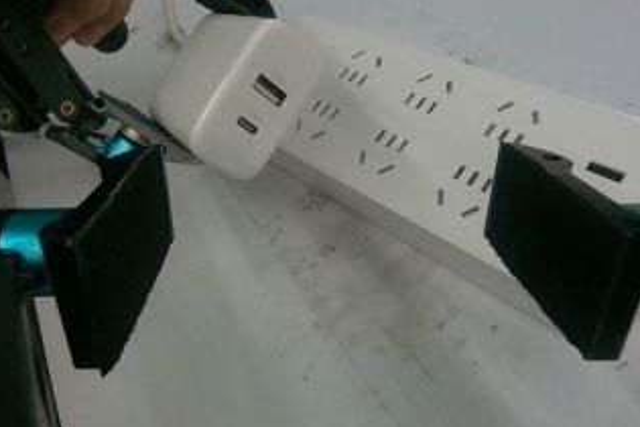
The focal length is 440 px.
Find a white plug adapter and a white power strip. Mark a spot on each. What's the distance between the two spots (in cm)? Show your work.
White plug adapter: at (242, 78), depth: about 13.4 cm
White power strip: at (407, 118), depth: about 21.3 cm
Offset across the image: about 7.0 cm
Depth offset = 21.3 - 13.4 = 7.9 cm
Total distance = sqrt(offset across the image^2 + depth offset^2) = sqrt(7.0^2 + 7.9^2) = 10.6 cm
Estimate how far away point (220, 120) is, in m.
0.135
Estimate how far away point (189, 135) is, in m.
0.134
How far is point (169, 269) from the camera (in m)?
0.251
